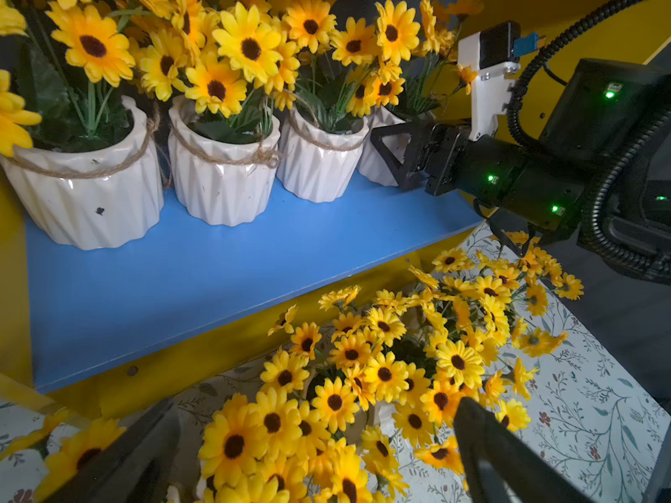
### which is farther from the gripper fingertips, the sunflower pot at [319, 161] or the white pot at [90, 213]?
sunflower pot

### Which object is closer to the gripper's fingertips in 3D space, the neighbour pot at [372, 166] or the bloom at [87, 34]?
bloom

